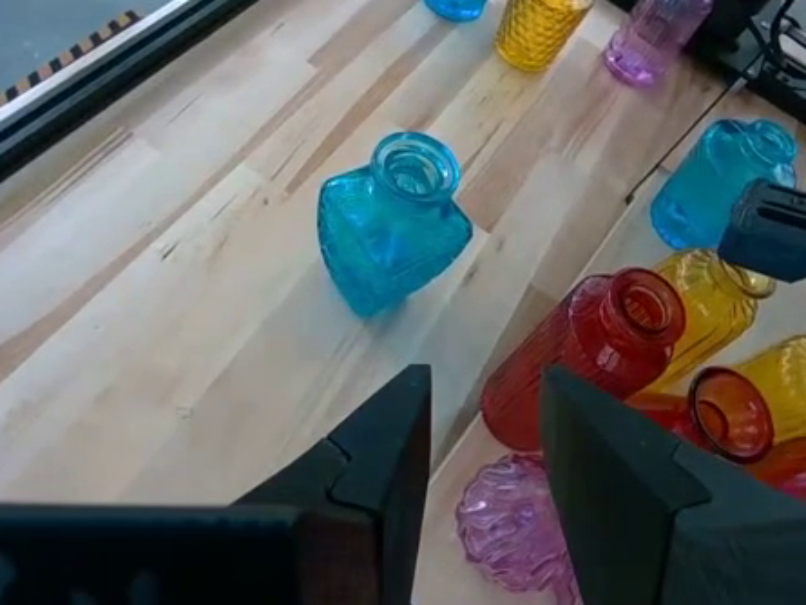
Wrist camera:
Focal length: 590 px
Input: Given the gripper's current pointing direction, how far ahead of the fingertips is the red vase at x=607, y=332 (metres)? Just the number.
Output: 0.122
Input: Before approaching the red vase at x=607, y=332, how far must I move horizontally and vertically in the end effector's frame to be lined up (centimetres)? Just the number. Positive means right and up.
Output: [5.7, -4.2]
